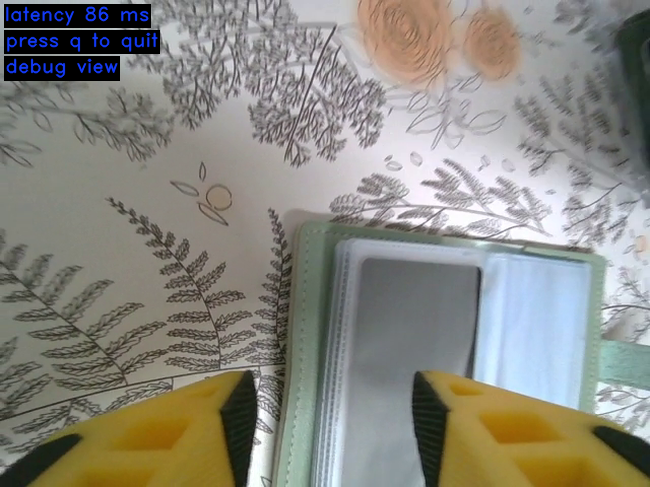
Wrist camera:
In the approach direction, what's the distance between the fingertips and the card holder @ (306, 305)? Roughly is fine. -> Roughly 0.03 m.
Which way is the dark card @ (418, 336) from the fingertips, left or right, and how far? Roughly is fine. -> Right by 0.03 m.
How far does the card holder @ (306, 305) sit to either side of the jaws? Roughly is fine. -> Left by 0.01 m.
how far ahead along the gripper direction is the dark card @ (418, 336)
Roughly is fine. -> Roughly 0.04 m.
